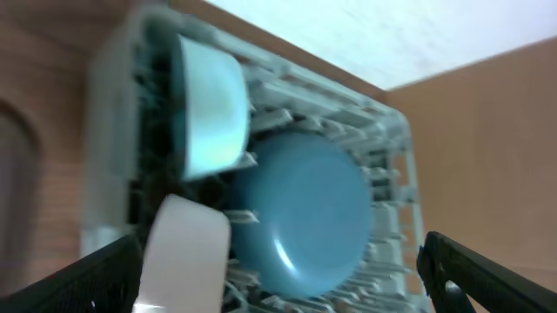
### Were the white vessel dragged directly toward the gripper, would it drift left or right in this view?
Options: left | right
right

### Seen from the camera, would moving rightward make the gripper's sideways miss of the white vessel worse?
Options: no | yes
yes

